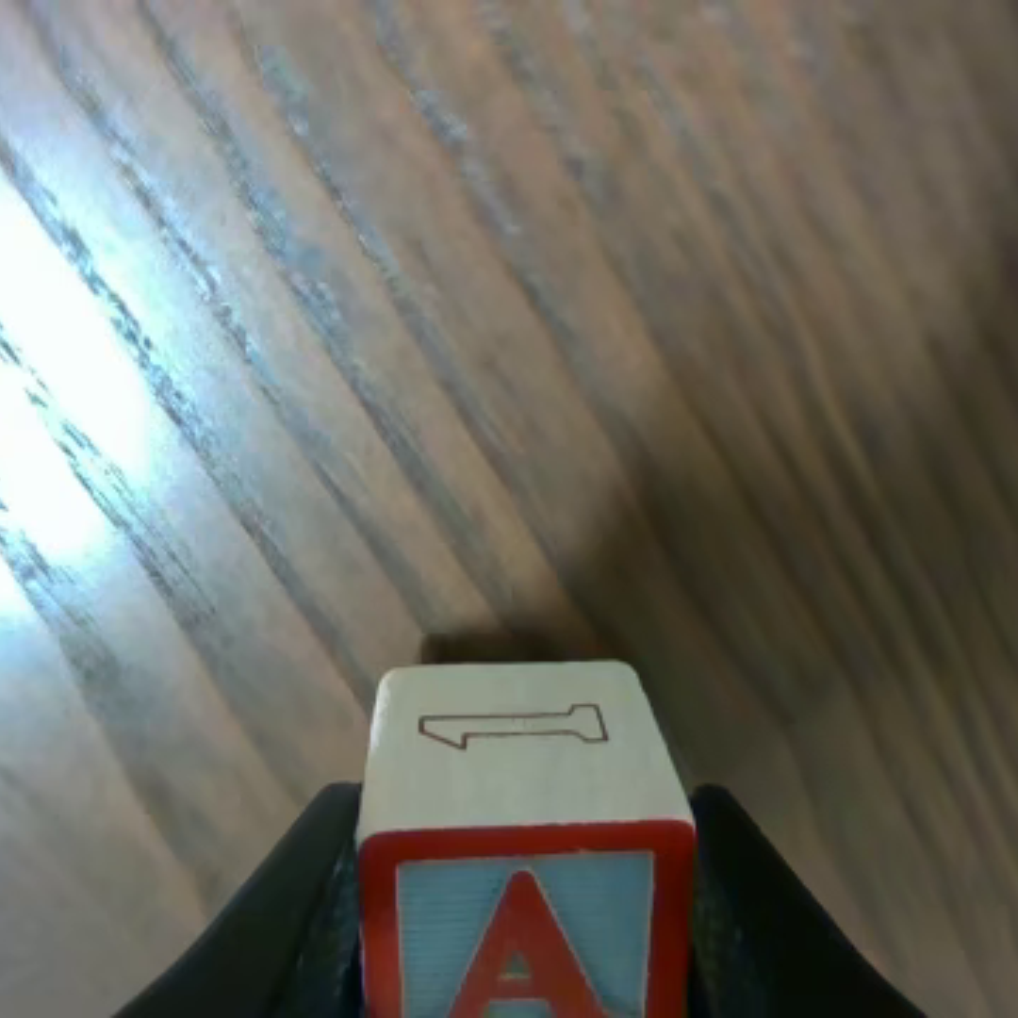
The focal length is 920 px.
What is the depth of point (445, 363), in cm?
10.2
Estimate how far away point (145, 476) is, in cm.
10.5
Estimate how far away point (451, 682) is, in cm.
10.3
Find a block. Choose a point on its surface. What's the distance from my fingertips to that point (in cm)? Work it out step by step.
Where the fingertips would meet: pixel (509, 835), depth ≈ 9.5 cm
Block: pixel (527, 821), depth ≈ 8.0 cm
Ahead = object depth - fingertip depth = 8.0 - 9.5 = -1.5 cm
Right of the fingertips ≈ 0.2 cm
Down from the fingertips ≈ -0.7 cm
Total distance = √(ahead² + right² + down²) = √((-1.5)² + 0.2² + (-0.7)²) = 1.7 cm
